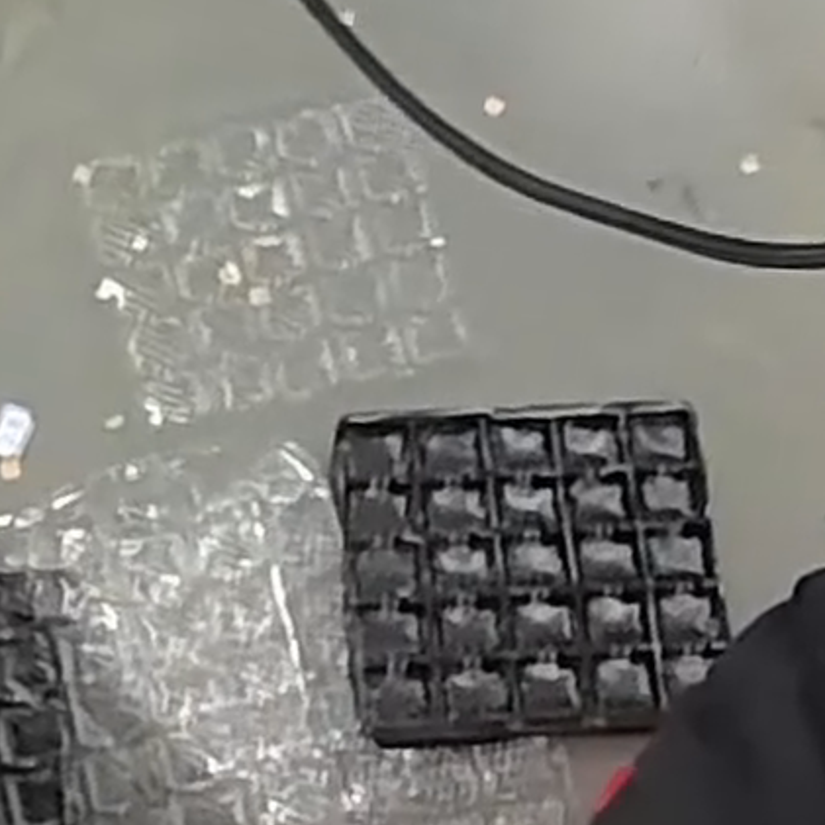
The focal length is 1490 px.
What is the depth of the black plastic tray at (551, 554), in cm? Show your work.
Opposite edges: (343, 573), (718, 573)
Real size ≈ 28.7 cm
Apparent size = 718 - 343 = 375 px
Distance from the camera = focal length * real size / apparent size = 1490 * 28.7 / 375 = 114.0 cm
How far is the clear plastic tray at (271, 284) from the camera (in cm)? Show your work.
Opposite edges: (100, 299), (441, 221)
Real size ≈ 28.2 cm
Apparent size = sqrt((441 - 100)^2 + (299 - 221)^2) = 350 px
Distance from the camera = focal length * real size / apparent size = 1490 * 28.2 / 350 = 120.1 cm
